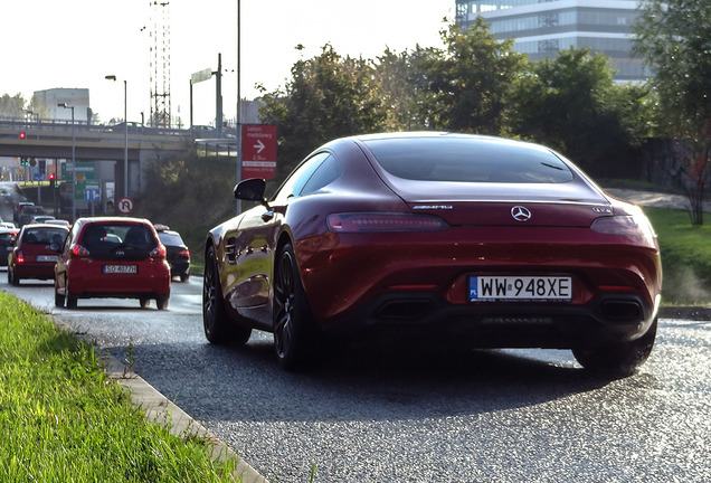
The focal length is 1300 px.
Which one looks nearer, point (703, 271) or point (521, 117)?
point (703, 271)

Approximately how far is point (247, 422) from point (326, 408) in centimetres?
54

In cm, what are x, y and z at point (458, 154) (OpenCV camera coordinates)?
(62, -52, 783)

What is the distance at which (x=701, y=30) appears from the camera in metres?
41.5

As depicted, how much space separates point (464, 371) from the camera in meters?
7.87

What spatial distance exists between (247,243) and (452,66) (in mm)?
47579

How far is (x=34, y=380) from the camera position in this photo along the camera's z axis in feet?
21.7

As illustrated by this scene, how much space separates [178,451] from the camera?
4.51m

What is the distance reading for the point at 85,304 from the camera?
21.1 metres

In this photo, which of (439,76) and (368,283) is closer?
(368,283)

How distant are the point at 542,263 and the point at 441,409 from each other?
3.49 feet

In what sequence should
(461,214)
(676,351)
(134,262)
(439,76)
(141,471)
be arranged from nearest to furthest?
(141,471), (461,214), (676,351), (134,262), (439,76)

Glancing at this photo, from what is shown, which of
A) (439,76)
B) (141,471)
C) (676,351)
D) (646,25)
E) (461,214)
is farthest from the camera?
(439,76)

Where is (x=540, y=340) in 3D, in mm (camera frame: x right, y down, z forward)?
(996, 533, 6992)

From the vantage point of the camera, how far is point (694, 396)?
22.1 feet

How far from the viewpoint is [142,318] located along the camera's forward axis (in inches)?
547

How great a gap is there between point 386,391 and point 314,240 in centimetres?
93

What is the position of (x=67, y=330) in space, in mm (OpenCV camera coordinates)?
(-2228, 688, 10055)

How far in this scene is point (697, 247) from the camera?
1256 inches

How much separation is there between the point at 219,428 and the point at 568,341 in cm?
222

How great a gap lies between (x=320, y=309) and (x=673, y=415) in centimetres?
204

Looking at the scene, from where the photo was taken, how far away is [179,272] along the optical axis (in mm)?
33969

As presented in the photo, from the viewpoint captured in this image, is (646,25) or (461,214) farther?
(646,25)
